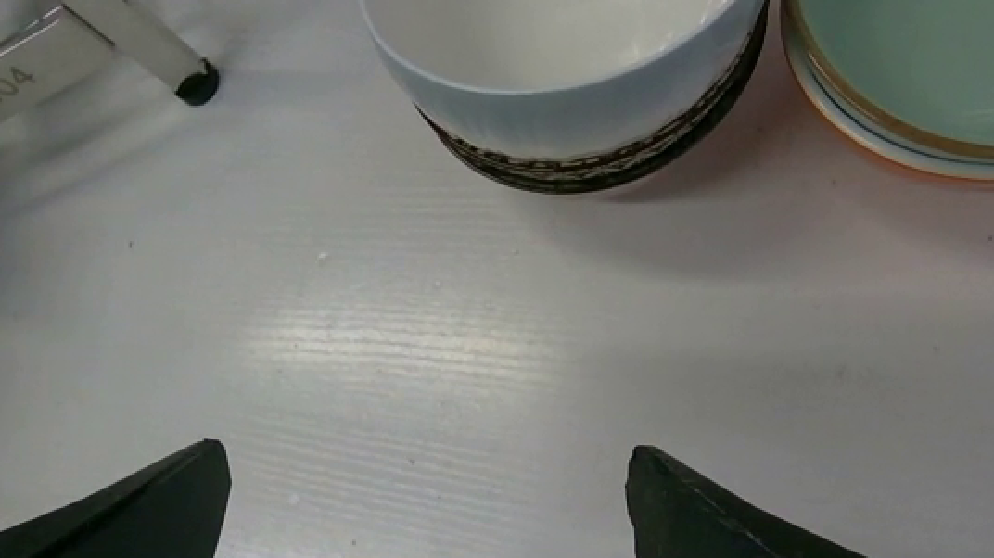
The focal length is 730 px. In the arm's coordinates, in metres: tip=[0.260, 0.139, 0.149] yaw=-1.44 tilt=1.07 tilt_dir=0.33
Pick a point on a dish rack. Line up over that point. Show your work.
Dish rack: at (97, 23)
Spot straight below the gripper: (560, 474)
Gap right in the picture ~ -0.177 m
Gap up in the picture ~ 0.186 m
Picture right, in the arm's axes = (cos(yaw), sin(yaw)) = (cos(-1.44), sin(-1.44)) = (0.130, -0.991)
Picture up, in the arm's axes = (-sin(yaw), cos(yaw)) = (0.991, 0.130)
Move = gap right * picture right + gap up * picture up = -0.177 * (0.130, -0.991) + 0.186 * (0.991, 0.130) = (0.161, 0.200) m
New position = tip + move = (0.260, 0.139) + (0.161, 0.200) = (0.421, 0.339) m
Distance to move = sqrt(0.161**2 + 0.200**2) = 0.257 m
Lined up to begin with (within 0.02 m)? 0.257 >= 0.02, so no
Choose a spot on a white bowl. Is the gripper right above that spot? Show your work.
White bowl: at (551, 49)
Spot straight below the gripper: (560, 474)
Gap right in the picture ~ 0.013 m
Gap up in the picture ~ 0.137 m
Picture right, in the arm's axes = (cos(yaw), sin(yaw)) = (cos(-1.44), sin(-1.44)) = (0.130, -0.991)
Picture up, in the arm's axes = (-sin(yaw), cos(yaw)) = (0.991, 0.130)
Move = gap right * picture right + gap up * picture up = 0.013 * (0.130, -0.991) + 0.137 * (0.991, 0.130) = (0.137, 0.005) m
New position = tip + move = (0.260, 0.139) + (0.137, 0.005) = (0.397, 0.144) m
Distance to move = sqrt(0.137**2 + 0.005**2) = 0.137 m
Lined up (within 0.02 m)? 0.137 >= 0.02, so no
